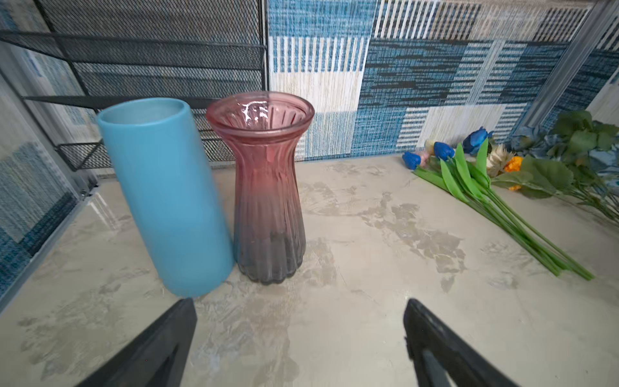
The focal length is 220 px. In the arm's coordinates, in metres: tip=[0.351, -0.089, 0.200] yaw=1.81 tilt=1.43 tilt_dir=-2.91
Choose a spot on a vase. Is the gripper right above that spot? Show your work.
Vase: pixel (261, 121)
Where the gripper would land: below the image
Gap right in the image ≈ -0.037 m
Gap up in the image ≈ 0.191 m
Image right, in the arm's axes = (cos(yaw), sin(yaw)) = (cos(1.81), sin(1.81)) = (-0.237, 0.972)
Image up, in the arm's axes = (-sin(yaw), cos(yaw)) = (-0.972, -0.237)
Move = gap right × image right + gap up × image up = -0.037 × (-0.237, 0.972) + 0.191 × (-0.972, -0.237) = (-0.177, -0.081) m
Goal = tip + move = (0.351, -0.089) + (-0.177, -0.081) = (0.174, -0.170) m
Length of the move = √((-0.177)² + (-0.081)²) = 0.195 m
Lined up (within 0.02 m)? 0.195 ≥ 0.02, so no
